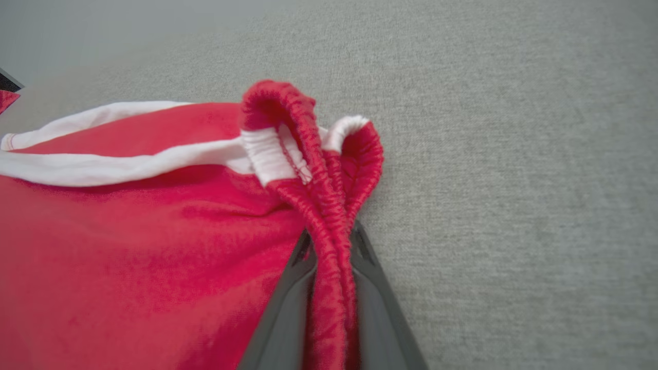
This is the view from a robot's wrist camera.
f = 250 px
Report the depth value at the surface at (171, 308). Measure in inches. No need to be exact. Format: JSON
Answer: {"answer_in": 4}
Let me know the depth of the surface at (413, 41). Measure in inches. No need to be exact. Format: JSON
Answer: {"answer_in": 6}
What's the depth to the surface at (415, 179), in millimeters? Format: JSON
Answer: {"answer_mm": 102}
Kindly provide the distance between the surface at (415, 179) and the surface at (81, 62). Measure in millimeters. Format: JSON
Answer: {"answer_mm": 415}
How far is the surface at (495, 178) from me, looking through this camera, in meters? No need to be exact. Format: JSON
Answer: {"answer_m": 0.10}
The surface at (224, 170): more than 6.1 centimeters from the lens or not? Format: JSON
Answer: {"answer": true}
